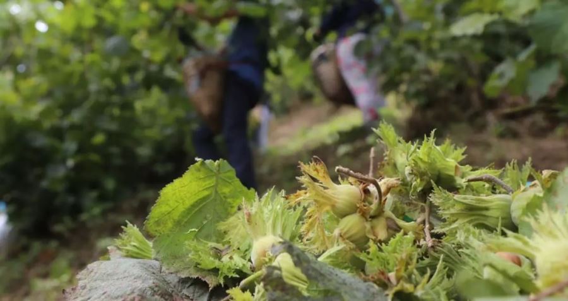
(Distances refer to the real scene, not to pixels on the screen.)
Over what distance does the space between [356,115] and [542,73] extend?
3962 millimetres

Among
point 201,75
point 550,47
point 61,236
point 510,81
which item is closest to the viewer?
point 550,47

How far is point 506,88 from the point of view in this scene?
2.15 metres

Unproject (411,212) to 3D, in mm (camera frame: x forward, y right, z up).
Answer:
(531, 118, -58)

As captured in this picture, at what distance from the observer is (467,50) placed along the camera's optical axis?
2621 mm

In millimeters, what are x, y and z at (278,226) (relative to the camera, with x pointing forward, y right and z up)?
(477, -5, -63)

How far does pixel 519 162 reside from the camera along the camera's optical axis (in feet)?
7.24

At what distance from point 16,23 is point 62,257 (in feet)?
4.88

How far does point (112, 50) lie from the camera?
9.02ft

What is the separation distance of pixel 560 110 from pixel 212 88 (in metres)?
1.44

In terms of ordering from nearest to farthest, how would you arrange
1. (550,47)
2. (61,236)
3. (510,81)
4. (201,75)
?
(550,47) → (510,81) → (201,75) → (61,236)

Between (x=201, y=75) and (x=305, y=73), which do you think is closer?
(x=201, y=75)

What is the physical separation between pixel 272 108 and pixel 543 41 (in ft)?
7.83

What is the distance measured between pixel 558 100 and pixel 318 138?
2.52m

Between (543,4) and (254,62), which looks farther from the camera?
(254,62)

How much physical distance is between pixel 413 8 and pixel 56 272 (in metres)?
1.92

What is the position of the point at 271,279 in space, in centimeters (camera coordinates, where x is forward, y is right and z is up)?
(37, -1, -8)

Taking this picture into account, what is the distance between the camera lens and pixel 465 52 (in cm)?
267

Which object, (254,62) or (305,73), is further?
(305,73)

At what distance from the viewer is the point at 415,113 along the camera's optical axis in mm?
3045

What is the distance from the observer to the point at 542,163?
90.1 inches

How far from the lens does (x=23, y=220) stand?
3.02m

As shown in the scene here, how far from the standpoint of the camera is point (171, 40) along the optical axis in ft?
9.35
